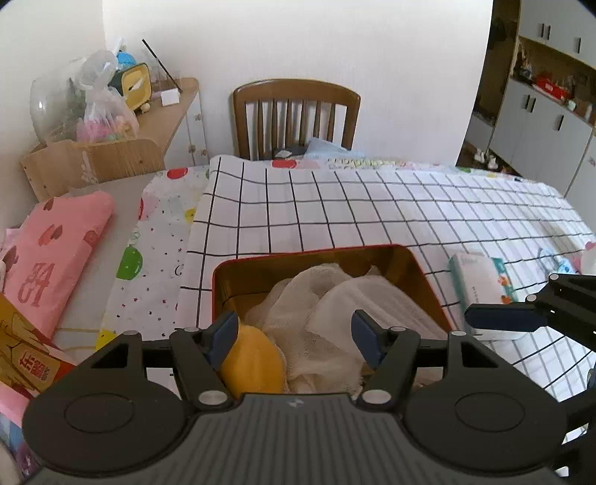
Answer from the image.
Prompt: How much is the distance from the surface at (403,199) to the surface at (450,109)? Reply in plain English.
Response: approx 1.056 metres

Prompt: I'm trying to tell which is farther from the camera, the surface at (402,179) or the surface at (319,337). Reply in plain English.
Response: That's the surface at (402,179).

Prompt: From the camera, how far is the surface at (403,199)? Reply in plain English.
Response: Its depth is about 0.407 metres.

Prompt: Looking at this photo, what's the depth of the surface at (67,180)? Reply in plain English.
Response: Looks like 0.388 metres.

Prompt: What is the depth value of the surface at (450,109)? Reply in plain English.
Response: It's about 1.067 metres away.

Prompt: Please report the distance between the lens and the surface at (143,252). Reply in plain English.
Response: I'd say 0.313 metres.

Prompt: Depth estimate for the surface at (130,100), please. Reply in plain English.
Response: The depth is 0.576 metres.

